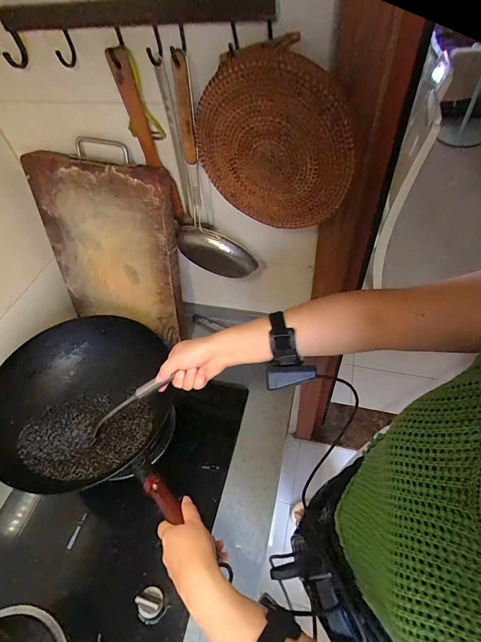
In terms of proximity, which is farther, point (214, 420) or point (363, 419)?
point (363, 419)

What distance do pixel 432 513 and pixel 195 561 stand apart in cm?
25.2

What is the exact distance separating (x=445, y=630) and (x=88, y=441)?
586mm

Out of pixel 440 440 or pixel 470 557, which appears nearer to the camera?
pixel 470 557

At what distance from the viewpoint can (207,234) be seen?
596mm

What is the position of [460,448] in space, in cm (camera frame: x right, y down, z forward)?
(17.8, 10.3, 25.9)

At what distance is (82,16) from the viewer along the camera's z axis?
467 millimetres

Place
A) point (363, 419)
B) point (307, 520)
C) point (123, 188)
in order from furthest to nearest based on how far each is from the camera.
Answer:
point (363, 419) > point (123, 188) > point (307, 520)

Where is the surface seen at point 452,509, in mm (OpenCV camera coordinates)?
(162, 144, 244)

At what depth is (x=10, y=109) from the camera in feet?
1.946

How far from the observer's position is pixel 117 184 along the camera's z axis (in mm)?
578

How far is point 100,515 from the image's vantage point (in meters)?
0.615

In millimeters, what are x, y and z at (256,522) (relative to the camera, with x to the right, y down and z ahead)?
(29, 367, 590)

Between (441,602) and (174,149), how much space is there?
24.78 inches

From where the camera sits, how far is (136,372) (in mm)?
749

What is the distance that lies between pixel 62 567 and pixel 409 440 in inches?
24.86

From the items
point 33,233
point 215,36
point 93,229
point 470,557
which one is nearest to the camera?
point 470,557

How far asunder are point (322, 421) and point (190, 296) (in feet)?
2.881

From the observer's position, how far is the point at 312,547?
1.437 feet

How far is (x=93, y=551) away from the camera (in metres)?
0.594

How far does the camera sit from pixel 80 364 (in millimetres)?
725

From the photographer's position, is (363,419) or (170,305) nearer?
(170,305)

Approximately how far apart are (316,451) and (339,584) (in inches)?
39.91
